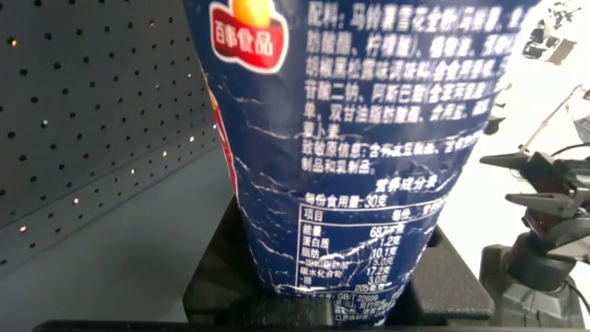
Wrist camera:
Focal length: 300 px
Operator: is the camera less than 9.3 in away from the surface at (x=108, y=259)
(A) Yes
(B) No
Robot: (B)
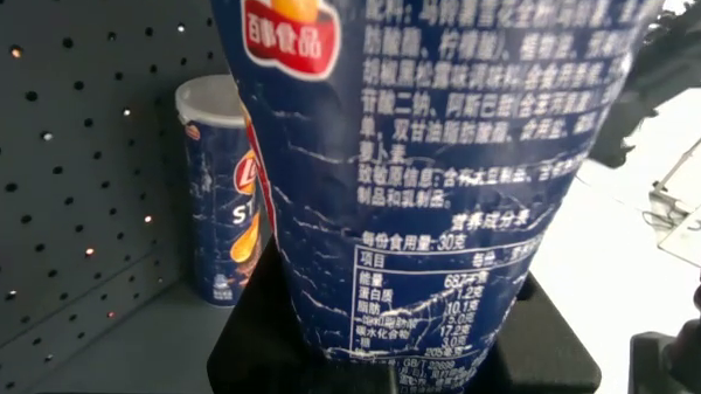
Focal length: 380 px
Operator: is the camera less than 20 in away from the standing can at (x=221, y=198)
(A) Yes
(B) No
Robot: (A)
